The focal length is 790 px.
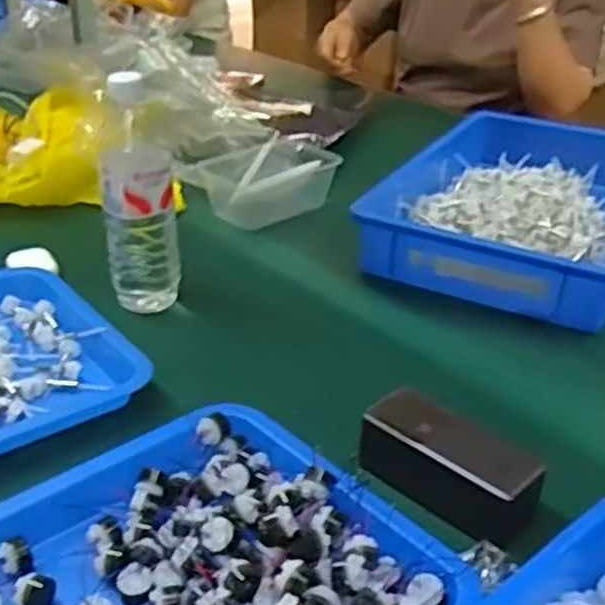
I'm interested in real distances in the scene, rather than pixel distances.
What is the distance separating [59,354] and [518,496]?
42.8 centimetres

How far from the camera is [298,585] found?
454 mm

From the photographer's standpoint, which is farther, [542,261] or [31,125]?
[31,125]

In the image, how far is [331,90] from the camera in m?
1.627

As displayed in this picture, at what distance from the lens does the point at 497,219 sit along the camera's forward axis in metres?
0.921

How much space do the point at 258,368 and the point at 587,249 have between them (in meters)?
0.390

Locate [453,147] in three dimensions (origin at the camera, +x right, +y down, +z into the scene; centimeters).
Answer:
(20.1, -20.5, 107.5)

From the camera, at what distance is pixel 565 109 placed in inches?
56.71

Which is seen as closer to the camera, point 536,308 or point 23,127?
point 536,308

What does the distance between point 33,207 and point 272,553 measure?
2.350 ft

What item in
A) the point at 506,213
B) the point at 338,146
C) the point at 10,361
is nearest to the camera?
the point at 10,361

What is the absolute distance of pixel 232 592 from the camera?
456 mm

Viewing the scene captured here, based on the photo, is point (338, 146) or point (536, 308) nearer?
point (536, 308)

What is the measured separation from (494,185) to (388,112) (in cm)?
32.9

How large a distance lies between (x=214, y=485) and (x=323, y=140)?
744 millimetres

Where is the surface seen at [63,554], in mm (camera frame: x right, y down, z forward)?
(-156, 165, 505)

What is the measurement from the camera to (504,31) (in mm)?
1605

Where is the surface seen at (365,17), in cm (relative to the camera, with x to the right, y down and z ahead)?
(13.1, -59.2, 170.0)

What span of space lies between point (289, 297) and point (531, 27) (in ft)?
2.640

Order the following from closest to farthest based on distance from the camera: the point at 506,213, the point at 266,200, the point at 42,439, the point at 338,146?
the point at 42,439 → the point at 506,213 → the point at 266,200 → the point at 338,146

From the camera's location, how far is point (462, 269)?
84.4cm

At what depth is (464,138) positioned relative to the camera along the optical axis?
1104 mm

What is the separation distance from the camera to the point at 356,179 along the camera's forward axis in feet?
3.550
